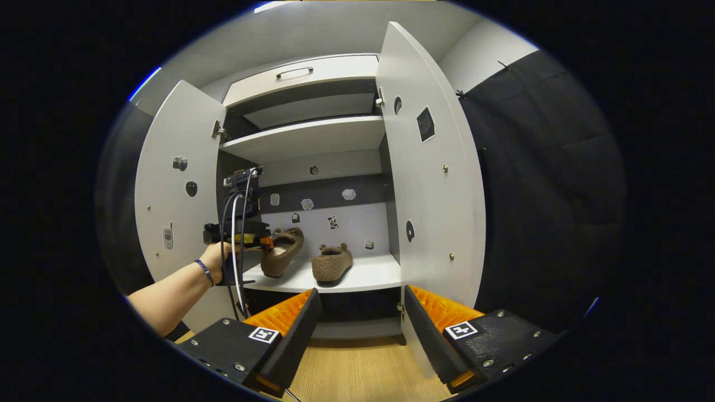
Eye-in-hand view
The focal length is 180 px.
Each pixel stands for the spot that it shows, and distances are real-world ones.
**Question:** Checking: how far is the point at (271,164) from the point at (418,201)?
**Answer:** Somewhere around 25.7 inches.

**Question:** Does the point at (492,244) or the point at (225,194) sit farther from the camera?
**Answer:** The point at (492,244) is further.

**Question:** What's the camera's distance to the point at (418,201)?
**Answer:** It's roughly 10.4 inches from the lens.

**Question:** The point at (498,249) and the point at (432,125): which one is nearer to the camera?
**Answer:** It's the point at (432,125).

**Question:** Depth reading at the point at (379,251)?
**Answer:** 27.3 inches from the camera.

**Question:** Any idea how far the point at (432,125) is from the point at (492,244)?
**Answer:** Best guess: 36.1 inches.

